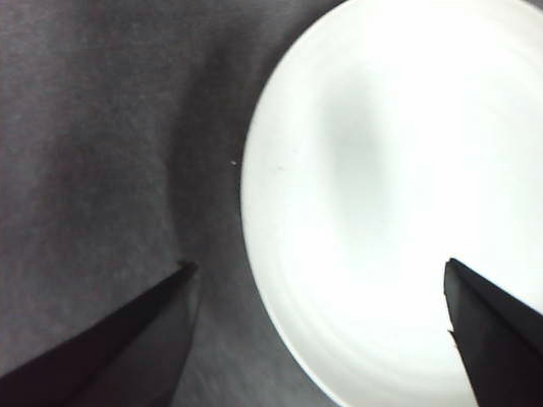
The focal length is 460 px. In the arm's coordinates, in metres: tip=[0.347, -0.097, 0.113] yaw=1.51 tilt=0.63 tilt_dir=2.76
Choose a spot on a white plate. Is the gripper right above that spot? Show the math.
White plate: at (439, 193)
Going straight down, the gripper lands at: (287, 274)
Error right in the picture: about 0.076 m
Error up in the picture: about 0.039 m
Picture right, in the arm's axes = (cos(yaw), sin(yaw)) = (cos(1.51), sin(1.51)) = (0.061, 0.998)
Picture up, in the arm's axes = (-sin(yaw), cos(yaw)) = (-0.998, 0.061)
Move = error right * picture right + error up * picture up = 0.076 * (0.061, 0.998) + 0.039 * (-0.998, 0.061) = (-0.034, 0.078) m
New position = tip + move = (0.347, -0.097) + (-0.034, 0.078) = (0.313, -0.019) m
Length of the move = sqrt((-0.034)^2 + 0.078^2) = 0.085 m
Lined up (within 0.02 m)? 0.085 >= 0.02, so no
